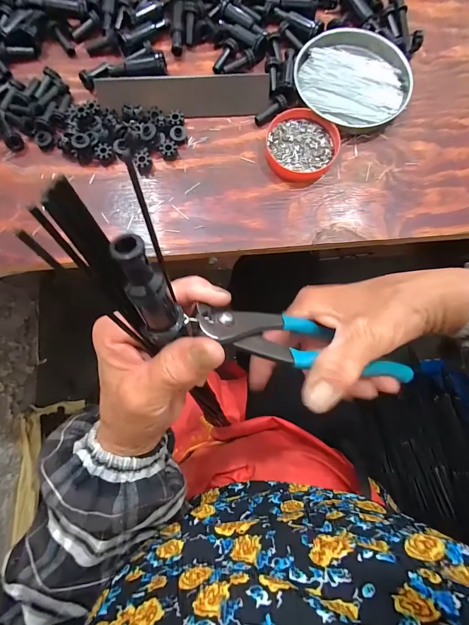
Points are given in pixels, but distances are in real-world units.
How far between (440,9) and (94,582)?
713 millimetres

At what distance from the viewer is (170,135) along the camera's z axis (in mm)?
339

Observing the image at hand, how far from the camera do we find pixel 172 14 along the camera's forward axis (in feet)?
1.194

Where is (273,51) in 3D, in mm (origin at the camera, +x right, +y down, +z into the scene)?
(47, -315, 368)

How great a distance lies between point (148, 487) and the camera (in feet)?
0.698

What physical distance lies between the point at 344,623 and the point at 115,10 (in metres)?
0.599

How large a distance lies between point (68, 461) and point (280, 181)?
32.4 cm

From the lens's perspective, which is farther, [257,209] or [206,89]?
[206,89]

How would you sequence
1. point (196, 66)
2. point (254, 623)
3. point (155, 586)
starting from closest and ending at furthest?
point (254, 623), point (155, 586), point (196, 66)

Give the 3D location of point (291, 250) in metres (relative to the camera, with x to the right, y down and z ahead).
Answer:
(0.062, -0.068, 0.333)

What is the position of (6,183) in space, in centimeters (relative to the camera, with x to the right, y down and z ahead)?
(-25.7, -14.5, 34.3)

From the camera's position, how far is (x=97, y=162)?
34.1 cm

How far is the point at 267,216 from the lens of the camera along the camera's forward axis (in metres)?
0.334

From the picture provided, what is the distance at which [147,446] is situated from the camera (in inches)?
8.57

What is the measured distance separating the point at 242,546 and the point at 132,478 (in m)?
0.088

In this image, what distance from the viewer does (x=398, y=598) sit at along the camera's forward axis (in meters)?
0.156

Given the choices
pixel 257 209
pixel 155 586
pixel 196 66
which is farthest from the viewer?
pixel 196 66

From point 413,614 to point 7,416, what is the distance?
107.6 cm

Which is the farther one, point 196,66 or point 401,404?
point 401,404

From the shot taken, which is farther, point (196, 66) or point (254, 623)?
point (196, 66)

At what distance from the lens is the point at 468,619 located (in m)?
0.133

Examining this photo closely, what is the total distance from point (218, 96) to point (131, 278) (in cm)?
38.0

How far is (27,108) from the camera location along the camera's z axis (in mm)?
336
